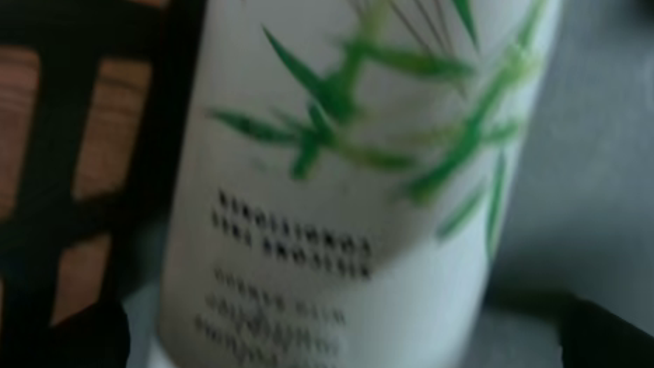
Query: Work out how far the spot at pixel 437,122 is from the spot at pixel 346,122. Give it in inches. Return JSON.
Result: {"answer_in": 0.5}
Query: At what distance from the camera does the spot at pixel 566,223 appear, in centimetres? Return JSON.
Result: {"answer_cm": 9.9}
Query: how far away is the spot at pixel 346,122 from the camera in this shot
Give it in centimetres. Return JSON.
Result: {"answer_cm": 6.0}
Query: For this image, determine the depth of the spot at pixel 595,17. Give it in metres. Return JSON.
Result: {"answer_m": 0.087}
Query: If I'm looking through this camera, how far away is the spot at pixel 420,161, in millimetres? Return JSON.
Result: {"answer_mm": 62}
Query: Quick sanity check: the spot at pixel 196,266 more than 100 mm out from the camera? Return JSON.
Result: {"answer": false}
